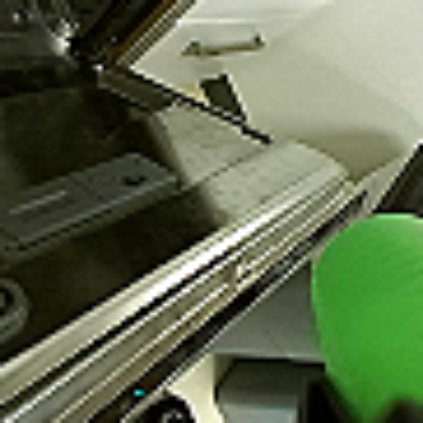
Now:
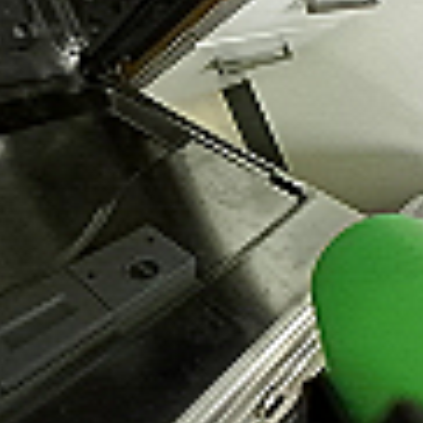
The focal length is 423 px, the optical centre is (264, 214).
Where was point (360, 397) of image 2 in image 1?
on the gripper
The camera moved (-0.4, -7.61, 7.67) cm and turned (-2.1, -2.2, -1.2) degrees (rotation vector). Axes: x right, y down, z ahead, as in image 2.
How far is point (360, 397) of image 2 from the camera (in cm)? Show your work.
Same point in image 1: it moves with the camera, so can't triangulate
Estimated depth ≈ 15.3 cm
